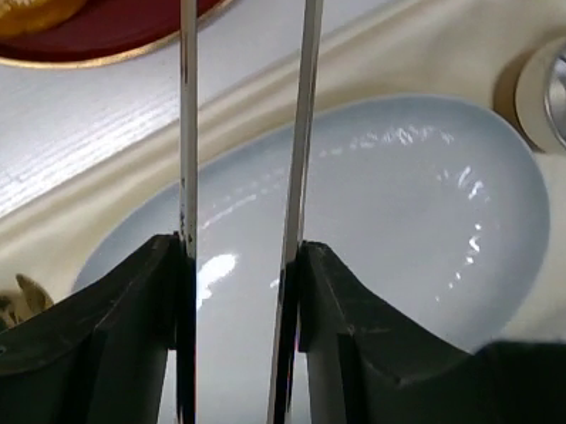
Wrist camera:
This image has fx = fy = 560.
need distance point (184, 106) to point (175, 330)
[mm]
Somewhere around 228 millimeters.
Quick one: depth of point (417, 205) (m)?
Around 0.370 meters.
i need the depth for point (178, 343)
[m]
0.145 meters or so.
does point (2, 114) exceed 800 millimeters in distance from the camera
No
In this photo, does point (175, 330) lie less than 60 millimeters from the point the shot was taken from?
No
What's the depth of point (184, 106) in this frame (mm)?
347 millimeters, roughly.
